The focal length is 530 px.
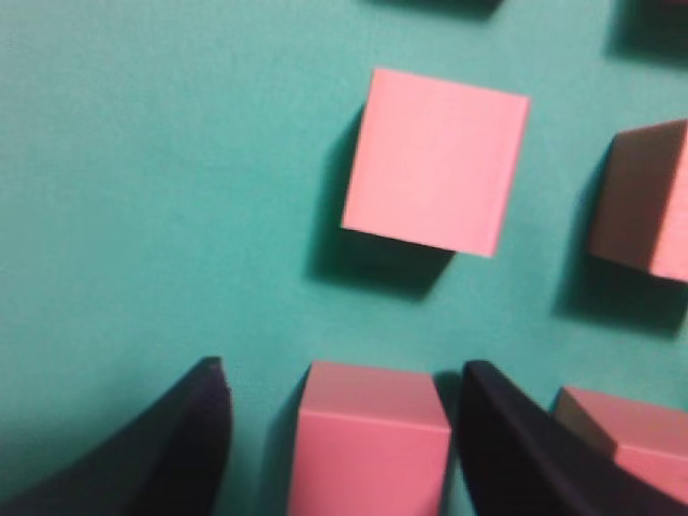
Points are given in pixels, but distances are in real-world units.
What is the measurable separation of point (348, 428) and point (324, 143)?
64 mm

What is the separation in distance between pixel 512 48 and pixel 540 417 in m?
0.081

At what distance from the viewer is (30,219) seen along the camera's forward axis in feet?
0.425

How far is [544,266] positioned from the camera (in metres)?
0.128

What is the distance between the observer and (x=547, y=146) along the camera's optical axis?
0.409ft

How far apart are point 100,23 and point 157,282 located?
0.204ft

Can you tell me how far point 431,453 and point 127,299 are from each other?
0.081 meters

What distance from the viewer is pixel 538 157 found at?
4.92 inches

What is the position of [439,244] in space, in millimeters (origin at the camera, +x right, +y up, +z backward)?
(17, -1, -99)

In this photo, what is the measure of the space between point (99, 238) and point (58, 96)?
0.114ft

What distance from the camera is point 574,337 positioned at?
12.9 centimetres

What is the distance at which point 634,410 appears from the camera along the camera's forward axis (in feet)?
0.404

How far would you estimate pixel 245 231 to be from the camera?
0.422 ft

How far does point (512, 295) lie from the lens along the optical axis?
0.129m

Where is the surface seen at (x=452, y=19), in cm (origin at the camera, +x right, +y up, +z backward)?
(2.4, 5.0, -12.2)

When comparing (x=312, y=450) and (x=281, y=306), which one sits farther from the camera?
(x=281, y=306)

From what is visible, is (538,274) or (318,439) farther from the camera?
(538,274)

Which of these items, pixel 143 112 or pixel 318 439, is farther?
pixel 143 112

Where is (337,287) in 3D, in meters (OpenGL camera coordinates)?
(-0.002, -0.012, -0.130)

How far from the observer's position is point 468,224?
0.321 ft
